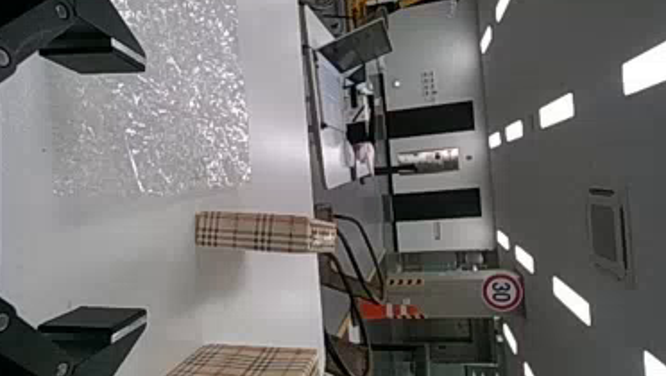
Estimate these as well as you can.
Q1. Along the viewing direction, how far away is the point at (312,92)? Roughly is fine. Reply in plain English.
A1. The camera is 4 feet from the point at (312,92).

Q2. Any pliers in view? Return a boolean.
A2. false

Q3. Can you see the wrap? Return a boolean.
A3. true

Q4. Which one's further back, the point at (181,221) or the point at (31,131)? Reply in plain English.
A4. The point at (181,221) lies farther out.

